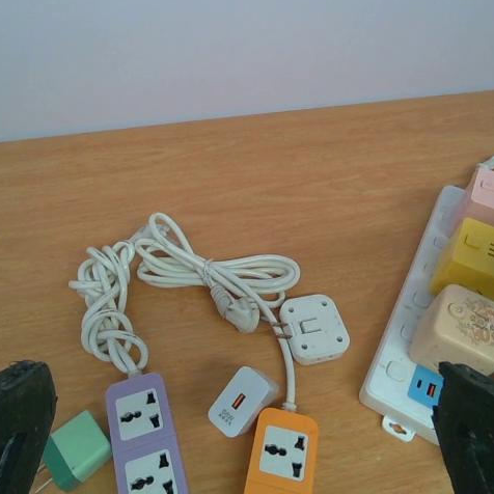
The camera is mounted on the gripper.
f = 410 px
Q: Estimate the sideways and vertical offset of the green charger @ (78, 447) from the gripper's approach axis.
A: left 12.8 centimeters, then down 20.8 centimeters
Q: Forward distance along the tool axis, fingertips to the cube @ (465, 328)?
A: about 18.4 centimeters
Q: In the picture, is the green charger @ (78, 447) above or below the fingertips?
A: below
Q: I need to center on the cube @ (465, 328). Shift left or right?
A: right
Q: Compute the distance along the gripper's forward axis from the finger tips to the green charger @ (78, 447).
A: about 13.8 centimeters
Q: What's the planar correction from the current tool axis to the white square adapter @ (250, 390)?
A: right 0.5 centimeters, then down 16.6 centimeters
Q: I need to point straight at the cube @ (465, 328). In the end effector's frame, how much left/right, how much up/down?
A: right 17.2 centimeters, then down 12.5 centimeters
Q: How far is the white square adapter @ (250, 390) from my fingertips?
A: about 23.0 centimeters
